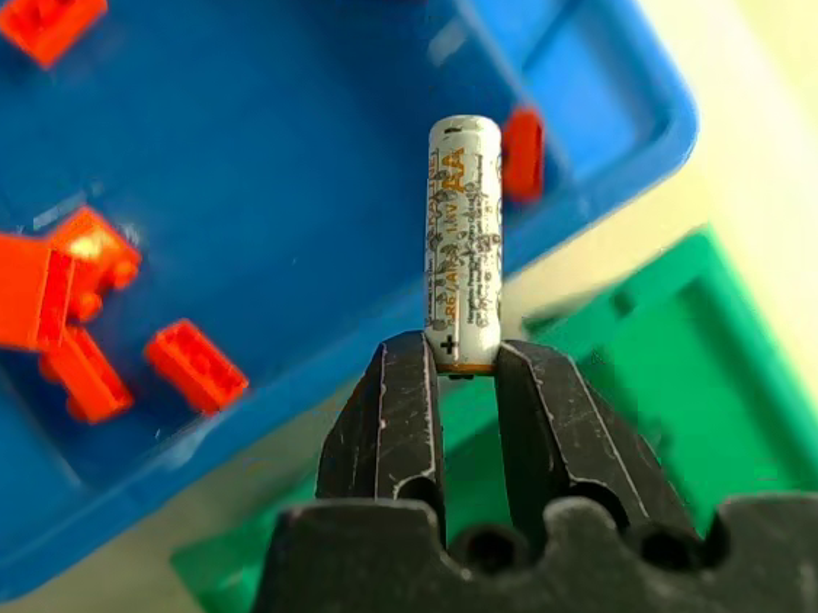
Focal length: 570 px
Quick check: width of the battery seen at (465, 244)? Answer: 0.6 in.
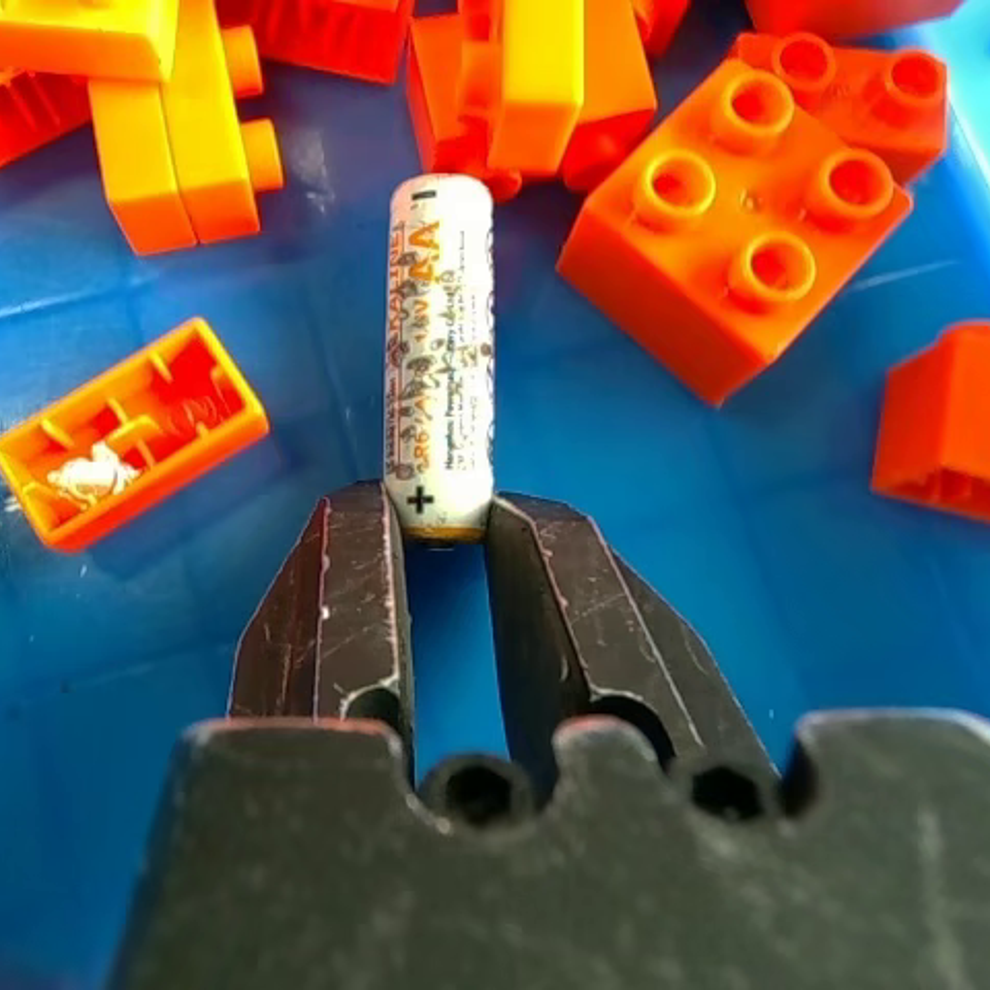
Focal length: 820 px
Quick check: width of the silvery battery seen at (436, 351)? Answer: 0.6 in.
